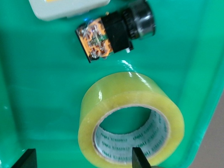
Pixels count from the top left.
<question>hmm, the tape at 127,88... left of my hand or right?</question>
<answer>My answer: right.</answer>
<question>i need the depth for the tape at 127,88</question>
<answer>15 cm from the camera.</answer>
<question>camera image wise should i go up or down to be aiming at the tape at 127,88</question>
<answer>Move the hand up.</answer>
